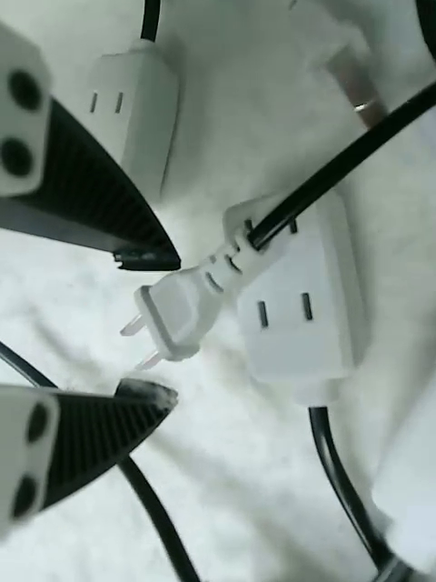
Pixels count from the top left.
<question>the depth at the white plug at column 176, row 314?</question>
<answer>12.5 cm.</answer>
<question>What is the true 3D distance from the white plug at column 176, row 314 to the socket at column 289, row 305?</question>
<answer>3.5 cm.</answer>
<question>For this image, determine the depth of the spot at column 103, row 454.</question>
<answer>9.5 cm.</answer>
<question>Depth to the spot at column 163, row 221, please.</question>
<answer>15.5 cm.</answer>
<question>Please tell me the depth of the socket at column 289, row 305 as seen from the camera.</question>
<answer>11.3 cm.</answer>
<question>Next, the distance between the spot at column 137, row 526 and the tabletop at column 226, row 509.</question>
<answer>4.1 cm.</answer>
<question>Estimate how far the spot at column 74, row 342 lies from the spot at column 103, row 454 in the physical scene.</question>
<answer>8.8 cm.</answer>
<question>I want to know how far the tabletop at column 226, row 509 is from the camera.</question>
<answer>13.9 cm.</answer>
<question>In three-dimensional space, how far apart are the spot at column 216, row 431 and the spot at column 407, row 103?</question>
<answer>11.4 cm.</answer>
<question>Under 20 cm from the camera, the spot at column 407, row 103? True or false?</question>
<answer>True.</answer>
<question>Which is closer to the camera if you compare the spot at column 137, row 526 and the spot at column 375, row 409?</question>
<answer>The spot at column 375, row 409.</answer>
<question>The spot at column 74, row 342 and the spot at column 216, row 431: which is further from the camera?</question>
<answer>The spot at column 74, row 342.</answer>
